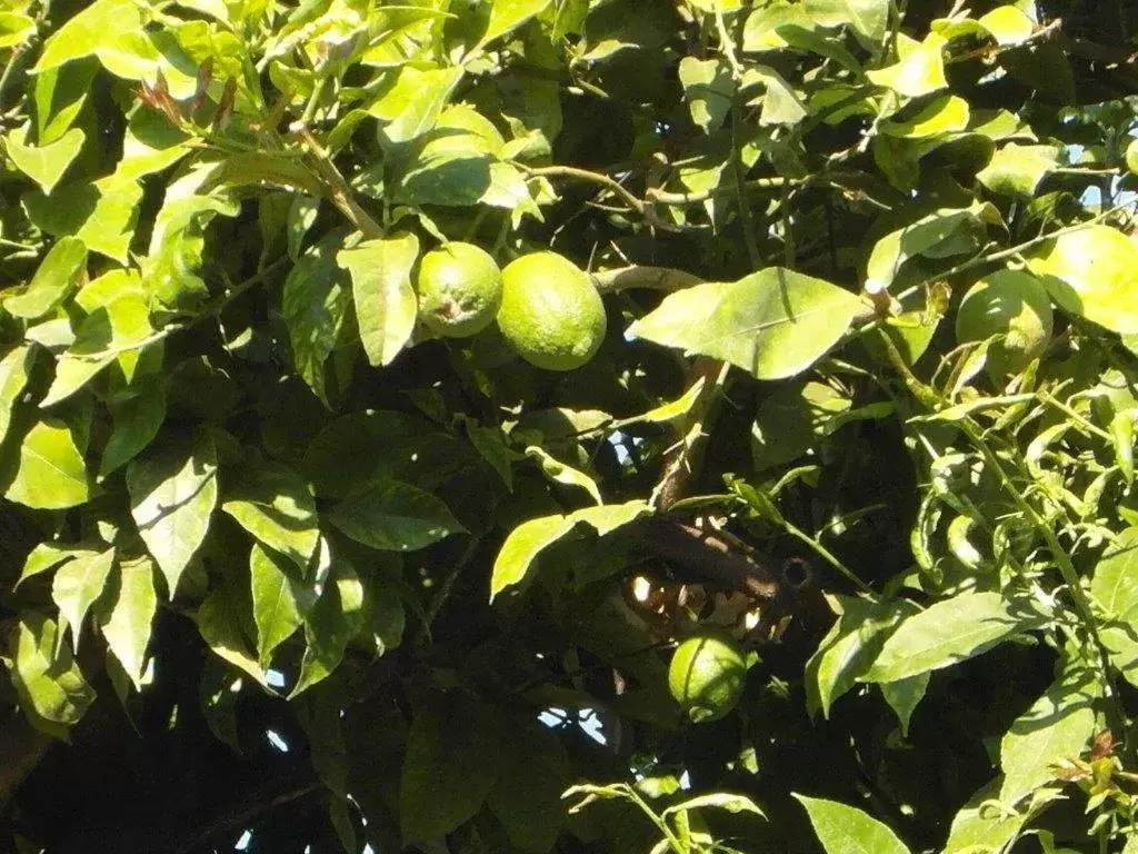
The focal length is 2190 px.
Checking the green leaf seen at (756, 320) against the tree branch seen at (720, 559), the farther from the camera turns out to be the tree branch.
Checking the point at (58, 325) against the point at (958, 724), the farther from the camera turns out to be the point at (958, 724).
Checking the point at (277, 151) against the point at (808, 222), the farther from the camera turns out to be the point at (808, 222).
